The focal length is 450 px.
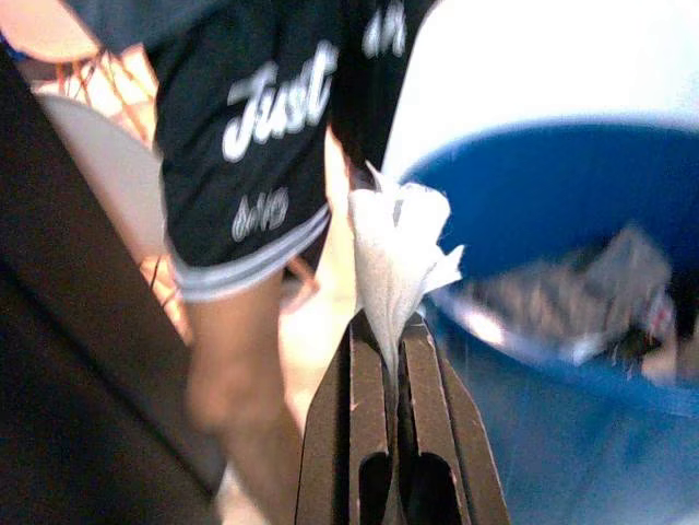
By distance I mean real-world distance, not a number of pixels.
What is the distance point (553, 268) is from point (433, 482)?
15.23 inches

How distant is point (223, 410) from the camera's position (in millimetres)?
454

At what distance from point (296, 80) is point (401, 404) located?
1.117 feet

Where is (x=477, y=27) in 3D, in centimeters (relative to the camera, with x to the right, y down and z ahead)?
(12.2, -22.5, 43.2)

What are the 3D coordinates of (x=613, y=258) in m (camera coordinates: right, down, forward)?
(0.231, -0.001, 0.393)

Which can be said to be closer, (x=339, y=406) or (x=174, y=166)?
(x=339, y=406)

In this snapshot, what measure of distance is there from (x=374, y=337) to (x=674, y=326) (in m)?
0.378

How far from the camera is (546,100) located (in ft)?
1.454

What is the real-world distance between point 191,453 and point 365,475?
822mm

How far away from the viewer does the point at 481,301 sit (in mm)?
390

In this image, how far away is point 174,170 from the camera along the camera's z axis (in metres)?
0.340

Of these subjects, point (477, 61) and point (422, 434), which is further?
point (477, 61)

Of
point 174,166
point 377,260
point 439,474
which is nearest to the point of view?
point 439,474

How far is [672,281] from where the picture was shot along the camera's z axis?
39.0 cm

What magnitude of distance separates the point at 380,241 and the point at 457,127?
398 mm

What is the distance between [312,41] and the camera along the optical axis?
0.368m

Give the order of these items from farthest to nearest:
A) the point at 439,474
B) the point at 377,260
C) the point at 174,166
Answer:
the point at 174,166 → the point at 377,260 → the point at 439,474

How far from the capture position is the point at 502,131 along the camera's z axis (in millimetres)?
418

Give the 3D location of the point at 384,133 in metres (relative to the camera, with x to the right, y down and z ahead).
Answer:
(0.032, -0.126, 0.449)

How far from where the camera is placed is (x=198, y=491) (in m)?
0.790

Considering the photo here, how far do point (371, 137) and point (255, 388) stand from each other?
28.1 centimetres

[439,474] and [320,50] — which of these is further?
[320,50]

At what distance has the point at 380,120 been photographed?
44.0 centimetres
